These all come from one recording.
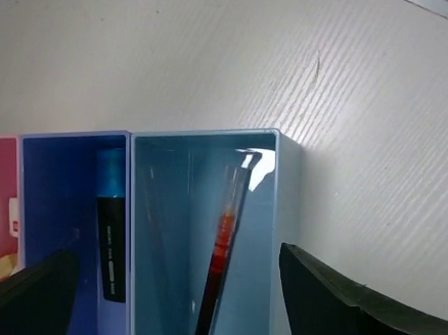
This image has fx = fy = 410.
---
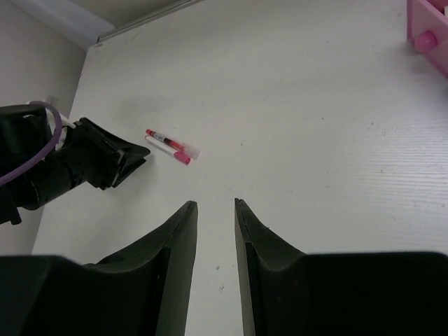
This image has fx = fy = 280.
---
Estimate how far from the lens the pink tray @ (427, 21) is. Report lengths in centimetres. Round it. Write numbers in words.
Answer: Twenty-six centimetres.
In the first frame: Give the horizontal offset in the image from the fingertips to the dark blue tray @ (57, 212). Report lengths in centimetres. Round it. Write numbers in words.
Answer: Eight centimetres left.
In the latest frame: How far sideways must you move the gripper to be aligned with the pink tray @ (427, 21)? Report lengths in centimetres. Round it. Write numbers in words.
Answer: Twenty centimetres right.
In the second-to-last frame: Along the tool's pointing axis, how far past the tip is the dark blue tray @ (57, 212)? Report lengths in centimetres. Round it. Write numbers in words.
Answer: Eight centimetres.
